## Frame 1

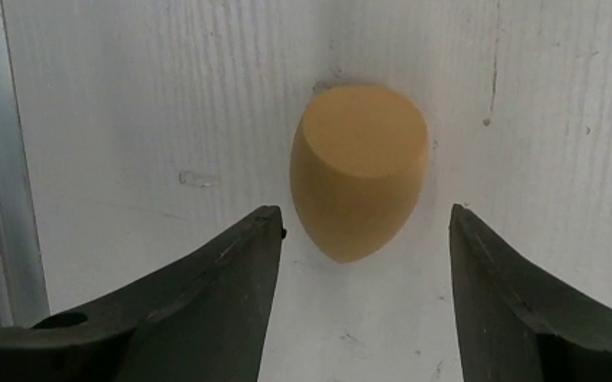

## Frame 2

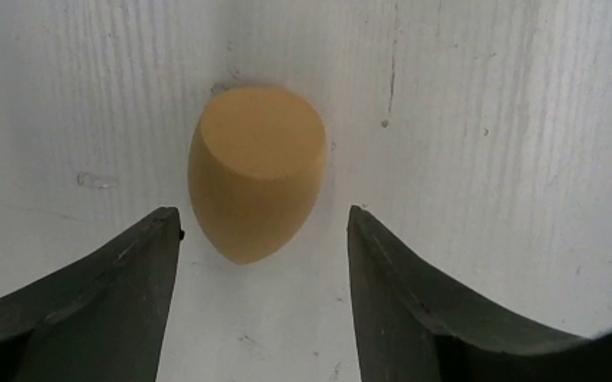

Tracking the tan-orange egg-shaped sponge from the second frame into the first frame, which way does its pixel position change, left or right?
right
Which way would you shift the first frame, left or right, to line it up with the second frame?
left
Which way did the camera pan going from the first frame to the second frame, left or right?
right
